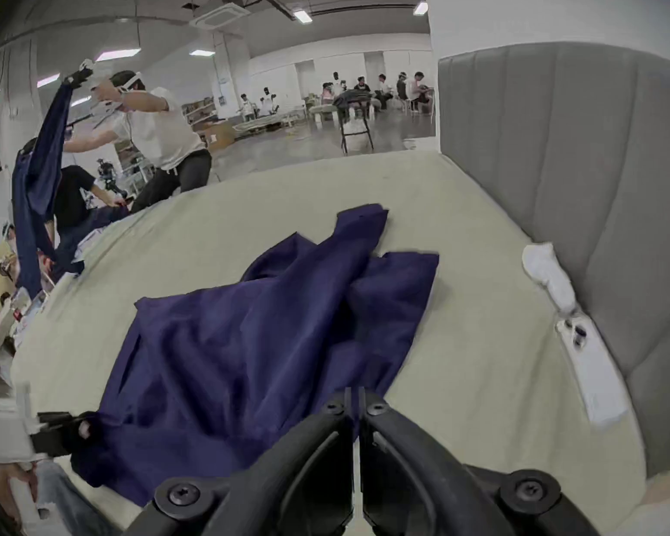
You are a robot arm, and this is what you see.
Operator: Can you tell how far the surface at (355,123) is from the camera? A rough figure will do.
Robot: 2.68 metres from the camera.
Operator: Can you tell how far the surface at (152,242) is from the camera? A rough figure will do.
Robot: 0.66 metres from the camera.
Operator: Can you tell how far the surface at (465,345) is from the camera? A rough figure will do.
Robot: 0.26 metres from the camera.
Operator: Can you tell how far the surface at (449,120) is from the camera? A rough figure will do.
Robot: 0.69 metres from the camera.
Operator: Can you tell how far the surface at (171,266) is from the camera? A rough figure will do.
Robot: 0.51 metres from the camera.
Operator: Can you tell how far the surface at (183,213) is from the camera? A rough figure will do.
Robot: 0.79 metres from the camera.
